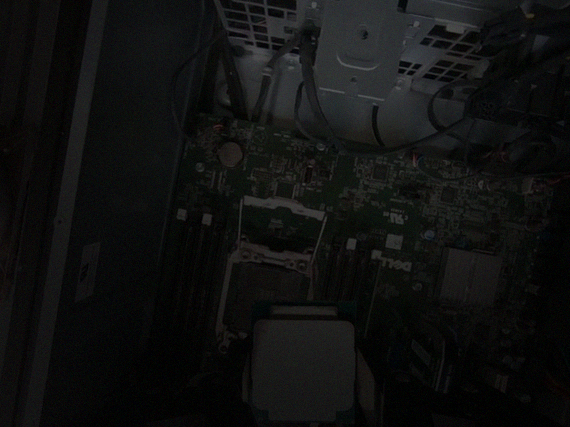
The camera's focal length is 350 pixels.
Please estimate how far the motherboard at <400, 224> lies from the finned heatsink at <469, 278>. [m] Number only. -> 0.070
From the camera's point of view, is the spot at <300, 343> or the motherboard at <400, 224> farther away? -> motherboard at <400, 224>
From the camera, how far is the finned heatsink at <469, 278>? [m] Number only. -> 0.283
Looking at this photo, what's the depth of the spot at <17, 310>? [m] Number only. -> 0.146
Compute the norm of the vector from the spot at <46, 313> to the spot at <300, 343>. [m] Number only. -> 0.108
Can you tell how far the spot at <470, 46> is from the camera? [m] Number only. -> 0.229
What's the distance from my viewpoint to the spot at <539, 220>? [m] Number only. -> 0.281
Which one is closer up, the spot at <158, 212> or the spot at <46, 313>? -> spot at <46, 313>
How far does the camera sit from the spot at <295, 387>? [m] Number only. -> 0.143
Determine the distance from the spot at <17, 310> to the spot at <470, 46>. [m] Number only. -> 0.292
